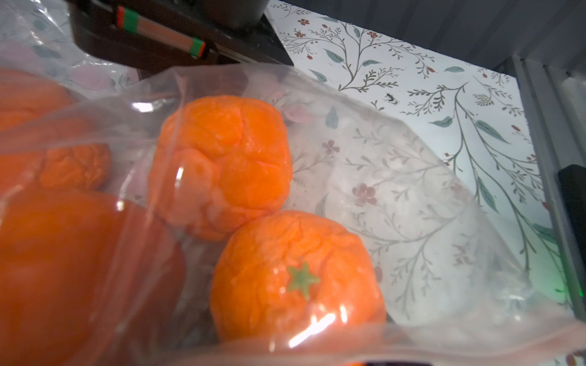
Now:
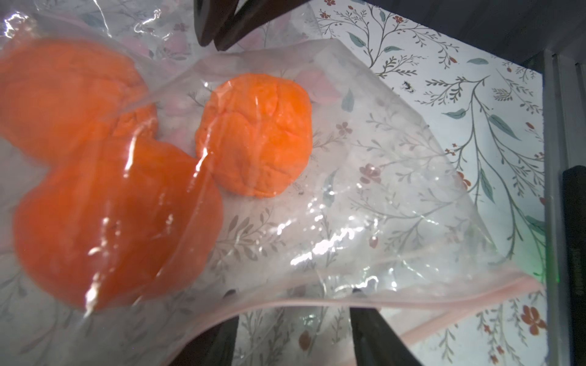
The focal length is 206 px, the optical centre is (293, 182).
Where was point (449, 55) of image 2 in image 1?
[426, 65]
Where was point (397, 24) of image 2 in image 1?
[372, 39]
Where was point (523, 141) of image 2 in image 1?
[513, 145]
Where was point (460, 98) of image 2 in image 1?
[444, 106]
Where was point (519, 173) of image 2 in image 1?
[516, 177]
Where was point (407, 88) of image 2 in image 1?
[391, 100]
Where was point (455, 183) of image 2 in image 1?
[455, 195]
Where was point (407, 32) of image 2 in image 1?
[383, 46]
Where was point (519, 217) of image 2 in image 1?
[527, 226]
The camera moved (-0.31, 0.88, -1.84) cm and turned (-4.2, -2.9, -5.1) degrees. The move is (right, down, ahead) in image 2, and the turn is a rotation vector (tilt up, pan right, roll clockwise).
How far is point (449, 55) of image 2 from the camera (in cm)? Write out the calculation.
In image 1: (426, 65)
Lens distortion: small, but non-square pixels can throw off triangulation
Depth ≈ 25.3 cm
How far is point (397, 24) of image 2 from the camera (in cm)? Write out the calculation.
In image 1: (372, 39)
Lens distortion: small, but non-square pixels can throw off triangulation
Depth ≈ 27.3 cm
